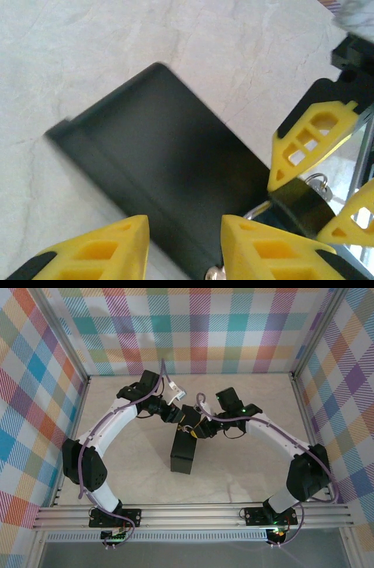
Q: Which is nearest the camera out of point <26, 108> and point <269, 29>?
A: point <26, 108>
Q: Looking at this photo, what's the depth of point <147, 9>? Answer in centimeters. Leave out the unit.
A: 37.1
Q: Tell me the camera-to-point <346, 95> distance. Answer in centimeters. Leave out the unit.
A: 10.9
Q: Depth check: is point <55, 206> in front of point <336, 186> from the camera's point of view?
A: yep
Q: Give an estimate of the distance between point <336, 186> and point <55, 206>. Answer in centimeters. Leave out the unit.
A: 42.9
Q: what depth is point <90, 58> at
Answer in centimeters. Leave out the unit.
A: 32.1
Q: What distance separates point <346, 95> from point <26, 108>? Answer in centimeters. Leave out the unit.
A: 32.2
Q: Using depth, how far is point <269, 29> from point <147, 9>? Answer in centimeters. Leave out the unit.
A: 23.8
